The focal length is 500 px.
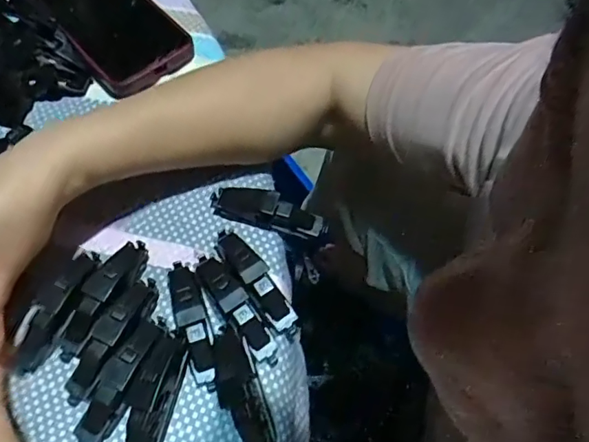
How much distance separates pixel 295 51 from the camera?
1.144 ft

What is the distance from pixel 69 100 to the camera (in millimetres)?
397

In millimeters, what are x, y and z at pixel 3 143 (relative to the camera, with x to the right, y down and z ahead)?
(-218, -58, 382)

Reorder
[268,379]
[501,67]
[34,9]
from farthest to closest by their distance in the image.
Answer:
[34,9]
[268,379]
[501,67]

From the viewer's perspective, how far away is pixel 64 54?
1.288 ft

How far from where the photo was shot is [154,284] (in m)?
0.33

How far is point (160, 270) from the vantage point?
333mm

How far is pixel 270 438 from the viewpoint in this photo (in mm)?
286

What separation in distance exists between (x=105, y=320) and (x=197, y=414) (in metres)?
0.08

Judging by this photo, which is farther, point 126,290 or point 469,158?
point 126,290

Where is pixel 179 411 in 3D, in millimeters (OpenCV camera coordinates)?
(-67, 112, 297)

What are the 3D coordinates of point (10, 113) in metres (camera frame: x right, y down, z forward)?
(-0.215, -0.081, 0.387)

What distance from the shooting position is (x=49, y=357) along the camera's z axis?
1.011 feet

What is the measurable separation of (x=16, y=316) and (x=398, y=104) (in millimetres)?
269

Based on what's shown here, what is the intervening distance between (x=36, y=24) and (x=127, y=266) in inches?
9.06

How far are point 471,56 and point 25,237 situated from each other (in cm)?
27.5

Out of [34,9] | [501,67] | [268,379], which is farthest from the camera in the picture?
[34,9]

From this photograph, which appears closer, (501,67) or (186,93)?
(501,67)

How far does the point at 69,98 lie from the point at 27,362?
202 millimetres

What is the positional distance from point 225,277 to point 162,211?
7.9 cm

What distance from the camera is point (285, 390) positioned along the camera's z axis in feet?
1.00

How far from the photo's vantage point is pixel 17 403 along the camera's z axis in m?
0.30

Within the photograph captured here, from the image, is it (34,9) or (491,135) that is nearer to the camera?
(491,135)
